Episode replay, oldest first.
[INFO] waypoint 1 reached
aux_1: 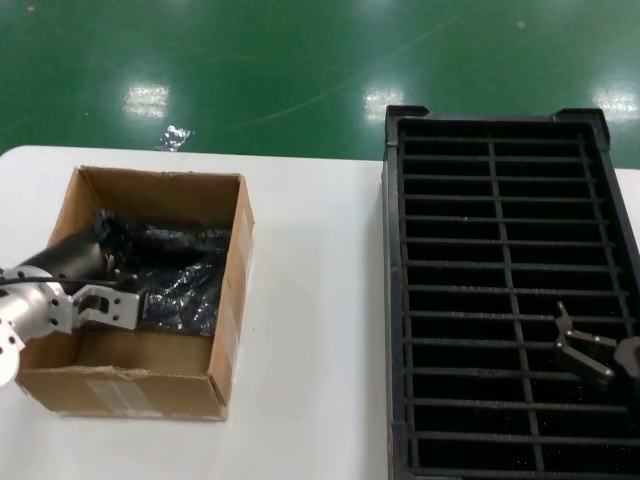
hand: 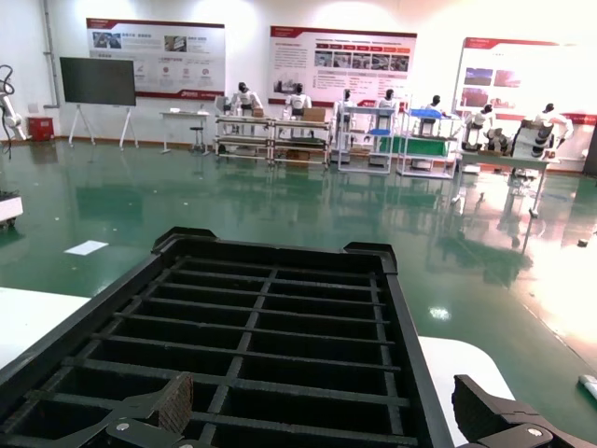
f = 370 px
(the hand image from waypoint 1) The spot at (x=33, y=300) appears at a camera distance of 2.1 ft.
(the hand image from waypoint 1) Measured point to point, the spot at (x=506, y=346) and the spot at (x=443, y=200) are 10.4 ft apart.
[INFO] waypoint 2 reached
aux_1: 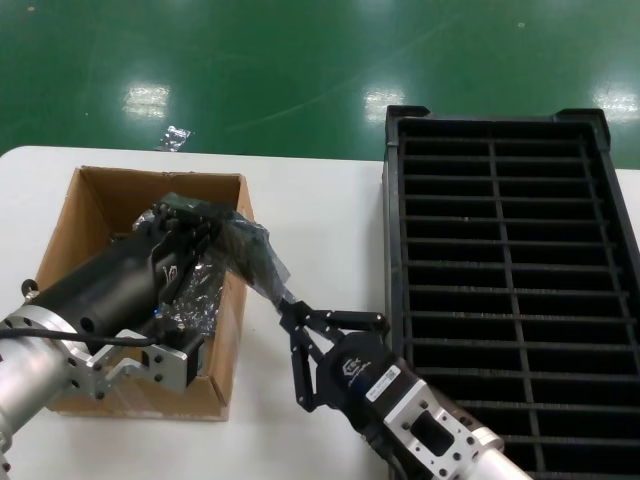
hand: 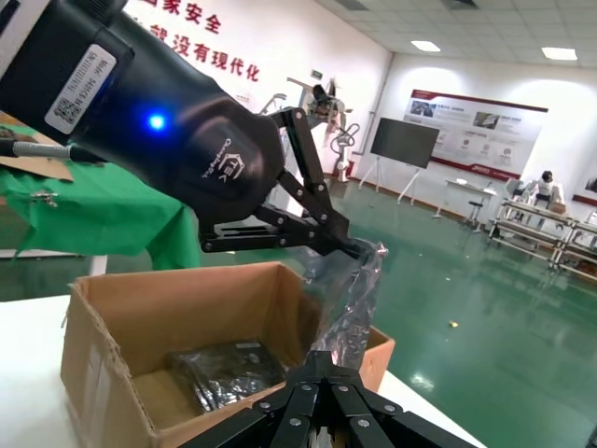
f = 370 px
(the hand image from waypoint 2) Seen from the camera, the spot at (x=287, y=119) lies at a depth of 0.8 ft.
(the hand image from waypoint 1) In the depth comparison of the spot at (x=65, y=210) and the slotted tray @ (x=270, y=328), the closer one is the slotted tray @ (x=270, y=328).
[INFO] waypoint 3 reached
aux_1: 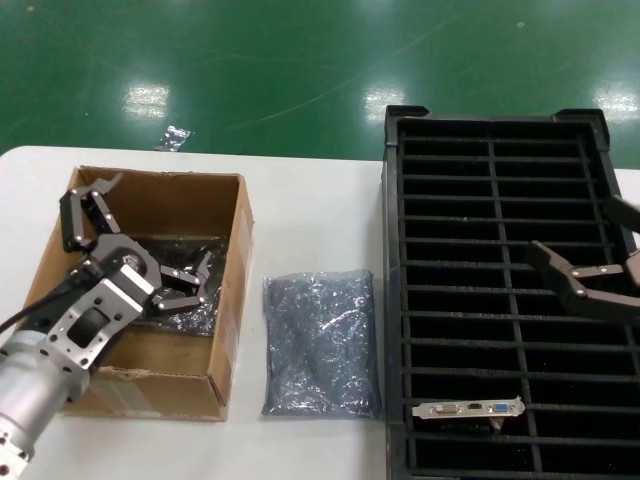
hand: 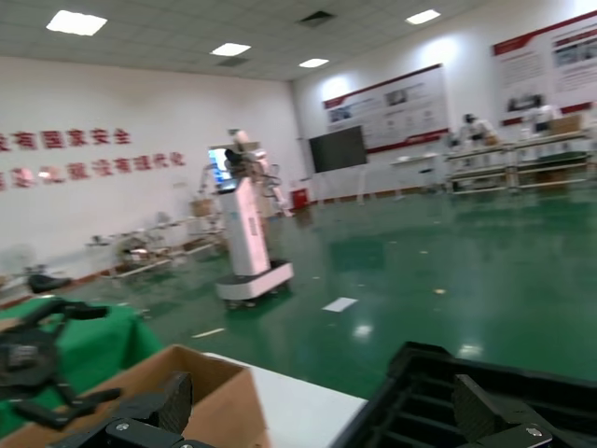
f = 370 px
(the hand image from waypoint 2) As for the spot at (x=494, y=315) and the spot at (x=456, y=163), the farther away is the spot at (x=456, y=163).
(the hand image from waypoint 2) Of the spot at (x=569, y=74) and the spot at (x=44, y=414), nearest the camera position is the spot at (x=44, y=414).
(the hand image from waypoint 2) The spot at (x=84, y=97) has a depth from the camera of 0.5 ft.
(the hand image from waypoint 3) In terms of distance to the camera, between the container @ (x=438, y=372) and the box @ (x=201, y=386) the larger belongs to the box.
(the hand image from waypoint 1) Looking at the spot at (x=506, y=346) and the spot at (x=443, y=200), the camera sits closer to the spot at (x=506, y=346).
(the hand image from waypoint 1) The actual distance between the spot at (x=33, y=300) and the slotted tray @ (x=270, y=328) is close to 1.7 ft.
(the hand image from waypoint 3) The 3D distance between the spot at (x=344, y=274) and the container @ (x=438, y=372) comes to 10.6 ft.
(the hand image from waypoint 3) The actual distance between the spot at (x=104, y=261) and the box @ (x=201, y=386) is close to 19.0 ft.
